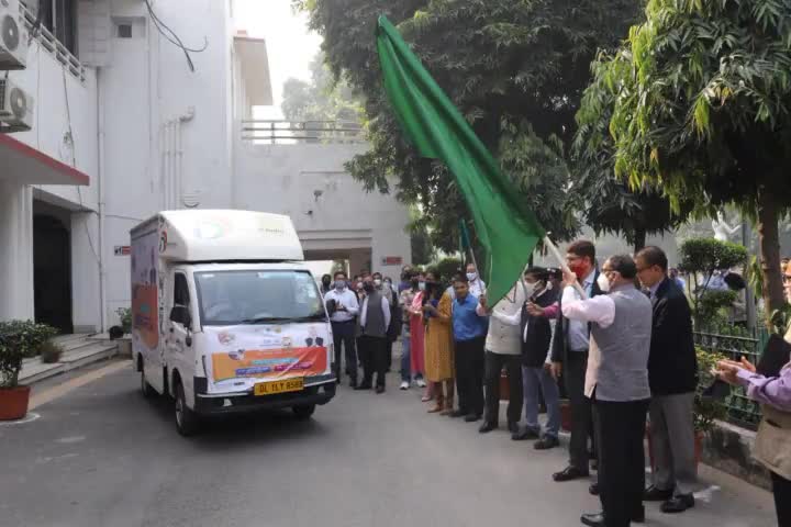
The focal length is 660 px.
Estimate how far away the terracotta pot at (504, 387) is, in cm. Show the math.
Endpoints: (505, 370), (505, 400)
Real size: about 39.6 cm
Size in the image = 400 - 370 = 30 px
Distance = focal length * real size / size in the image = 660 * 39.6 / 30 = 871.2 cm
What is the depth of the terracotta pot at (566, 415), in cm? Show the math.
Endpoints: (565, 399), (566, 432)
Real size: about 34.7 cm
Size in the image = sqrt((566 - 565)^2 + (432 - 399)^2) = 33 px
Distance = focal length * real size / size in the image = 660 * 34.7 / 33 = 694.0 cm
